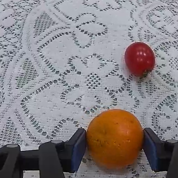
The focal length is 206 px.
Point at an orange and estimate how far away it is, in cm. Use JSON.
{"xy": [114, 138], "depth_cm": 13.2}
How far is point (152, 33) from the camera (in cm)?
24.8
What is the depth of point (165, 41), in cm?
24.6
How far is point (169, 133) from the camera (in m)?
0.188
